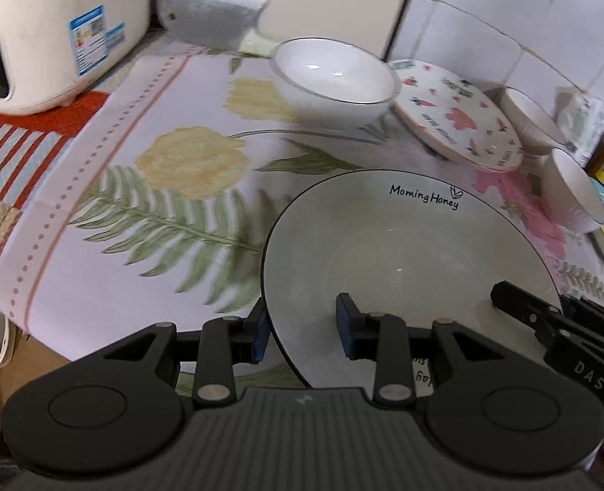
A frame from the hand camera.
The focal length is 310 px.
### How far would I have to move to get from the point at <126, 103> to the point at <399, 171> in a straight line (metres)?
0.269 m.

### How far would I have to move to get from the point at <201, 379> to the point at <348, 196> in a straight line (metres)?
0.162 m.

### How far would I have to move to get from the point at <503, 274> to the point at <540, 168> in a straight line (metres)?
0.298 m.

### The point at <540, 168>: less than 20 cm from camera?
No.

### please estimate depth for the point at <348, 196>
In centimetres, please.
20.4 cm.

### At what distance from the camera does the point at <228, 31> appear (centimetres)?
31.1 cm.

